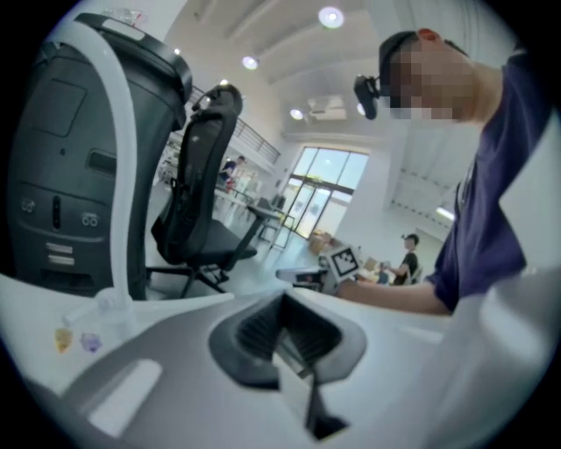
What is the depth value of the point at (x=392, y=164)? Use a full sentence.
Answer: The z-distance from the camera to the point at (x=392, y=164) is 1.75 m.
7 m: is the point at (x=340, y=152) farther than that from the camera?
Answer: no
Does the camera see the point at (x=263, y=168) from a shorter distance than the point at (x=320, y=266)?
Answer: no
